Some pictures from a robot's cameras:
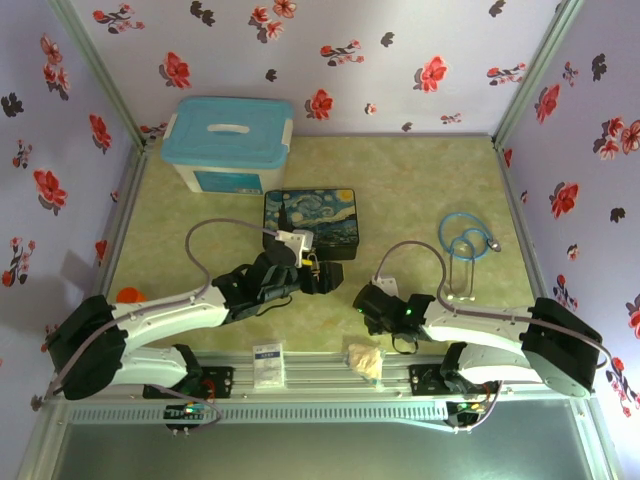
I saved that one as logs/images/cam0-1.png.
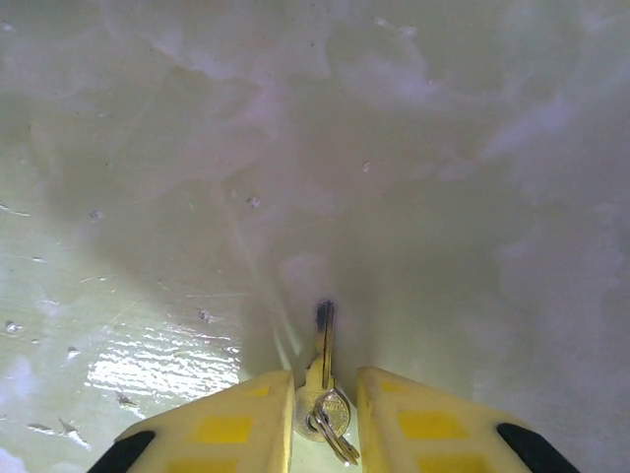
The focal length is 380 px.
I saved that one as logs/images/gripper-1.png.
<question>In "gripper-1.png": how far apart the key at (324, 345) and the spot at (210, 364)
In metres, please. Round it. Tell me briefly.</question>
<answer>Roughly 0.03 metres.</answer>
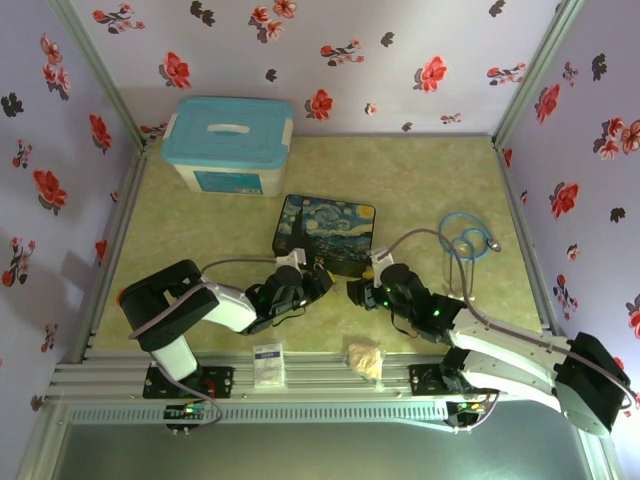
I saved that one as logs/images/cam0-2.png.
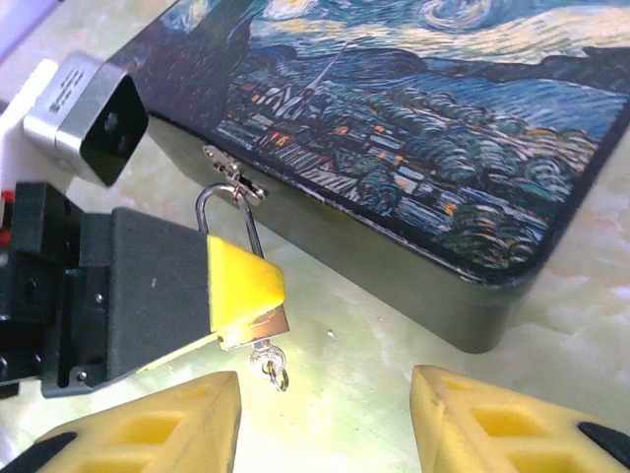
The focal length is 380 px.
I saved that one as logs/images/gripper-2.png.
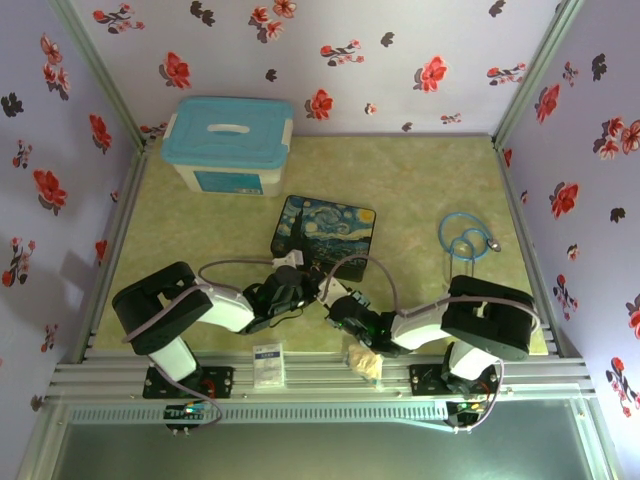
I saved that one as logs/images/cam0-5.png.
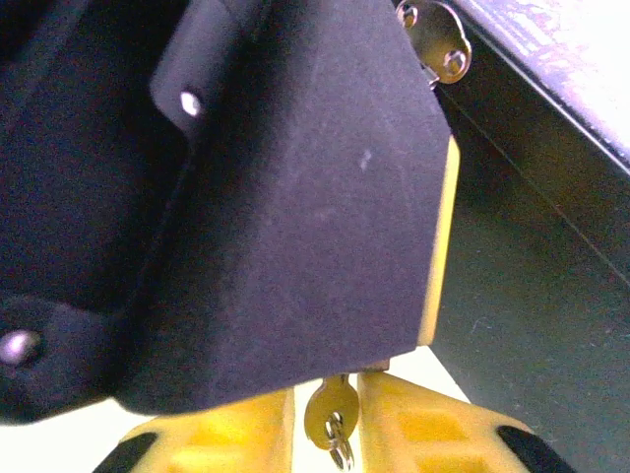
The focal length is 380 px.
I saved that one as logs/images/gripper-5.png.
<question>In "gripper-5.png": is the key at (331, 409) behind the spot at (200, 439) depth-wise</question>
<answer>Yes</answer>
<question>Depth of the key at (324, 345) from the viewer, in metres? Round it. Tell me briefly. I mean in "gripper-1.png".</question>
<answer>Roughly 0.09 metres.</answer>
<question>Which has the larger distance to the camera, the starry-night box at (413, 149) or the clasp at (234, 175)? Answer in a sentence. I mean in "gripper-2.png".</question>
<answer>The clasp is further away.</answer>
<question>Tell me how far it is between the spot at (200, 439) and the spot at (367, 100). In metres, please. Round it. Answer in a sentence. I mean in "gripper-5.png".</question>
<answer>I'd say 0.06 metres.</answer>
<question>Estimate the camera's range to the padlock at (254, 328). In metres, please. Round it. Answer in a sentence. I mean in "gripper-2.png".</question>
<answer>Its depth is about 0.16 metres.</answer>
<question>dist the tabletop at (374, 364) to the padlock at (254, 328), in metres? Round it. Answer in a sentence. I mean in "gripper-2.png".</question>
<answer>My estimate is 0.07 metres.</answer>
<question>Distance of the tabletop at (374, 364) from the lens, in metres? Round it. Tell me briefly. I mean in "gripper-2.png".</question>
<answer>About 0.19 metres.</answer>
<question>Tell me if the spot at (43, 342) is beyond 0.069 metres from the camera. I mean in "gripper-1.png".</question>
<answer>Yes</answer>
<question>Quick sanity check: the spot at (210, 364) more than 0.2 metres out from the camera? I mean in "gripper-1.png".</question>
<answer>No</answer>
